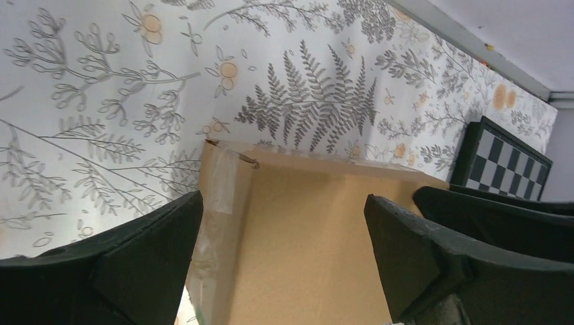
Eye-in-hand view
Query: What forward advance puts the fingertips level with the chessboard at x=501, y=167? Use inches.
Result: 8.1 in
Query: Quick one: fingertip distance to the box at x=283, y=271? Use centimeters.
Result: 4.1 cm
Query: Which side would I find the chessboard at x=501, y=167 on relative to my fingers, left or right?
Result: right
